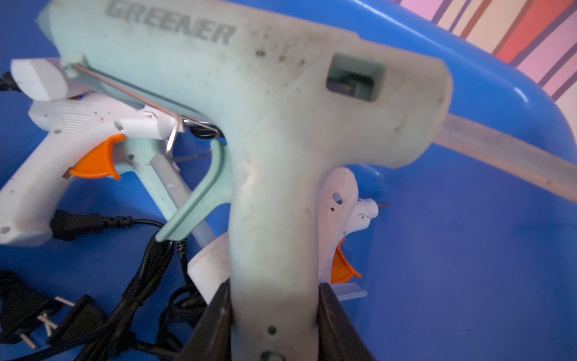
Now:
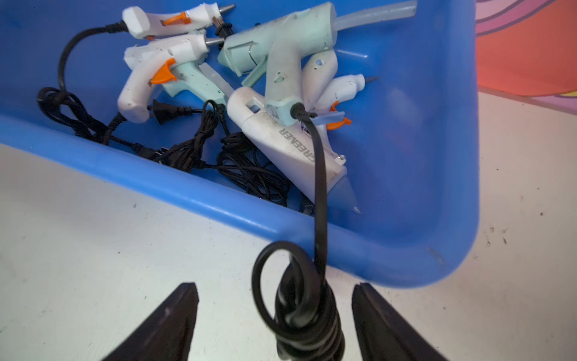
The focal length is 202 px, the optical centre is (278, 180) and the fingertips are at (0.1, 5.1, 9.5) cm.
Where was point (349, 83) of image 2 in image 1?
[361, 217]
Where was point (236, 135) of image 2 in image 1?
[197, 295]
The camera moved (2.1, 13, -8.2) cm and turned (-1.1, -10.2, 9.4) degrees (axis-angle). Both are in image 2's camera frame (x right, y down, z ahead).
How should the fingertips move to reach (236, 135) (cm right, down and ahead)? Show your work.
Same point in image 1: (197, 295)
Lens distortion: small
With the camera's turn undone = (197, 295) rotated by (1.1, 10.2, -9.4) degrees = (255, 293)
Disparity in y = 293 - 135 = 158 px
Pixels from centre = 293 - 180 = 113 px
Depth = (focal length · move down - pixels from centre · move ahead) / disparity = (202 · 13 - 113 · (-8.2)) / 158 = (2626 - (-926.6)) / 158 = 3552.6 / 158 = 22.5 cm
Right of the camera ≈ -4.7 cm
Down from the camera ≈ -4.6 cm
From the fingertips = (right, down, depth) - fingertips = (-4.7, -4.6, 22.5) - (0.1, 5.1, 9.5) = (-4.8, -9.7, 13.0) cm
Between the fingers? no
